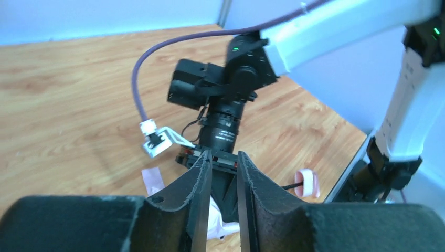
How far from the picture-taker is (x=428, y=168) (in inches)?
26.38

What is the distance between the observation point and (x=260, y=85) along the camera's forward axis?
0.302 meters

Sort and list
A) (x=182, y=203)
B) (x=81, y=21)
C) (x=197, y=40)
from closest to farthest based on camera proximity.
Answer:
(x=182, y=203) → (x=81, y=21) → (x=197, y=40)

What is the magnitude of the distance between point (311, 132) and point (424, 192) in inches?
12.89

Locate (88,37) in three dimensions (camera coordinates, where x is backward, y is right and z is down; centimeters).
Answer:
(-63.8, -39.3, -26.0)

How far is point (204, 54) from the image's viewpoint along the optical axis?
732mm

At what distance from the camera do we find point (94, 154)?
38.9cm

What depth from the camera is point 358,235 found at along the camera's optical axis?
31 mm

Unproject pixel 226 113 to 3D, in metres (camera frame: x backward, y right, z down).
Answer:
(-0.338, 0.000, -0.022)

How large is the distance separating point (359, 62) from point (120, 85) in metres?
0.686

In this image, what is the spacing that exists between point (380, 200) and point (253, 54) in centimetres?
44.7

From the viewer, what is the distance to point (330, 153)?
1.914 feet

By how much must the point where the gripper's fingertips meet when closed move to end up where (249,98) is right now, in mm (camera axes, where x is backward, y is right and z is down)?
(-170, 33, -59)

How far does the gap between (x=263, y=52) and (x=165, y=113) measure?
11.65 inches

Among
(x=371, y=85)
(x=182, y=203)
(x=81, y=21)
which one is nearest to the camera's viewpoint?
(x=182, y=203)

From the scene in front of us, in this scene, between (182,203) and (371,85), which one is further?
(371,85)

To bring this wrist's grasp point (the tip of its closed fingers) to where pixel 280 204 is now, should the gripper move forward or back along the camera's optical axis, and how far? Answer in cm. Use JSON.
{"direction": "back", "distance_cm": 8.0}

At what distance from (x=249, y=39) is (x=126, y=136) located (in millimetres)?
292

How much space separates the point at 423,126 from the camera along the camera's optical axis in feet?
1.136

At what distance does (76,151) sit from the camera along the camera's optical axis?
38.4cm

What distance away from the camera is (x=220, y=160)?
327mm

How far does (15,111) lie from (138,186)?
0.263 m

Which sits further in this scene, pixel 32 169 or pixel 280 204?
pixel 32 169

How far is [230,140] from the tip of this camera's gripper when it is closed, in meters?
0.196

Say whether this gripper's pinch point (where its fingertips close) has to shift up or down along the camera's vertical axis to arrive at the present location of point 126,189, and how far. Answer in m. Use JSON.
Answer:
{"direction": "down", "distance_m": 0.081}

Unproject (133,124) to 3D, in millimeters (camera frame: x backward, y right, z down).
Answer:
(-458, -189, -8)
